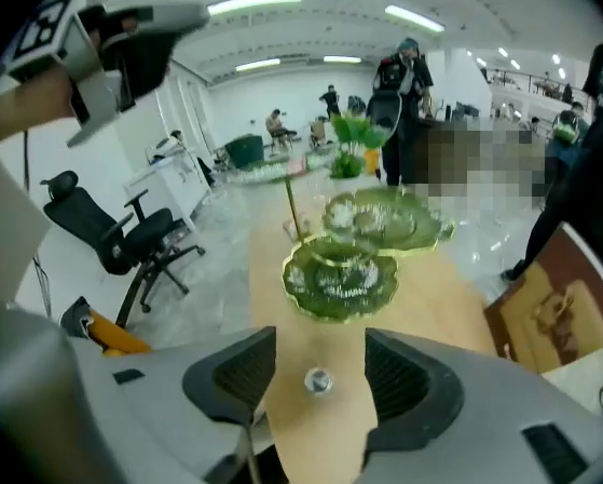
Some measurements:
**Question:** Tell me the distance between the camera and the surface at (236, 218).
**Answer:** 1703mm

**Question:** Between the surface at (238, 205) and the surface at (420, 130), which is further from where the shot was taken?
**Answer:** The surface at (238, 205)

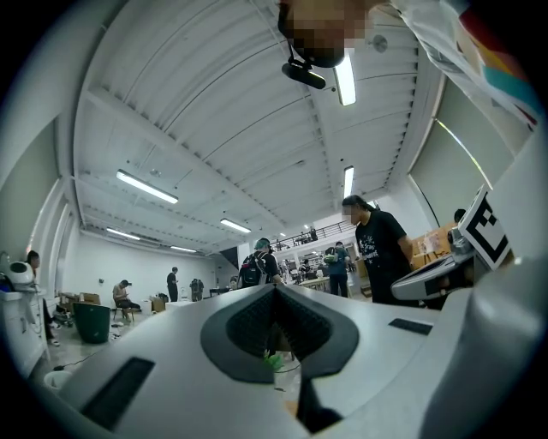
**Question:** Tell me the distance between the camera and the surface at (229, 103).
**Answer:** 1191mm

**Question:** Between the surface at (196, 210) and the surface at (283, 116), which is further from where the shot was taken?
**Answer:** The surface at (196, 210)

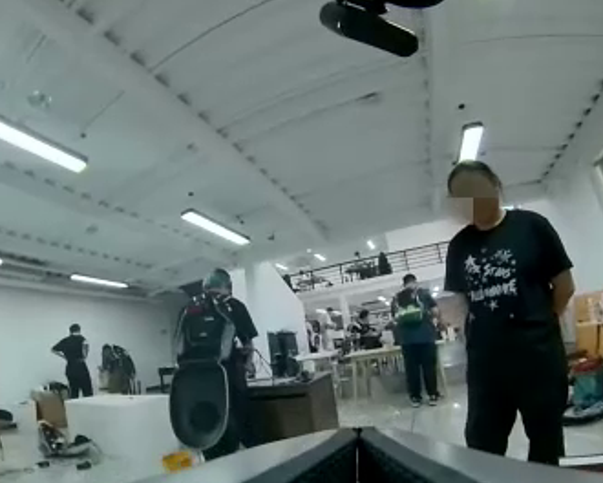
**Question:** Tell me the distance between the camera and the surface at (558, 209).
**Answer:** 3234mm

**Question:** Between the surface at (397, 161) and the surface at (532, 75), which is further from where the shot was taken?
**Answer:** The surface at (397, 161)

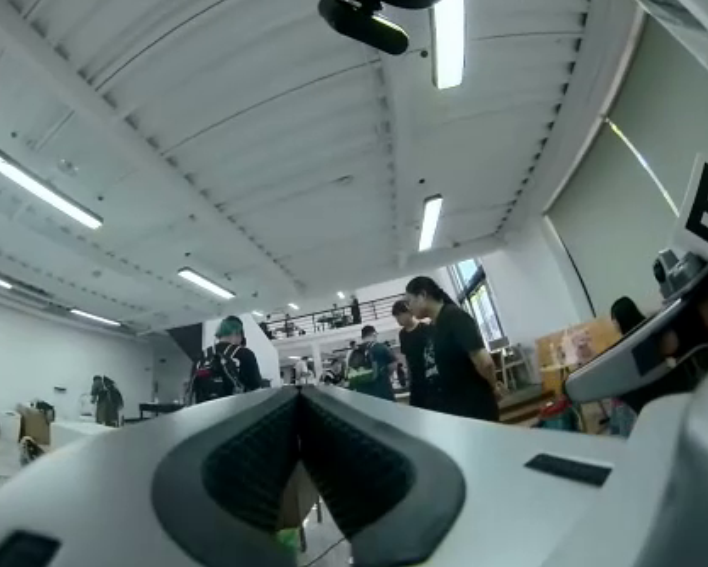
**Question:** Tell me the distance between the camera and the surface at (138, 111).
**Answer:** 1159mm

**Question:** Between the surface at (469, 231) and the surface at (323, 22), which is further from where the shot was taken?
**Answer:** The surface at (469, 231)

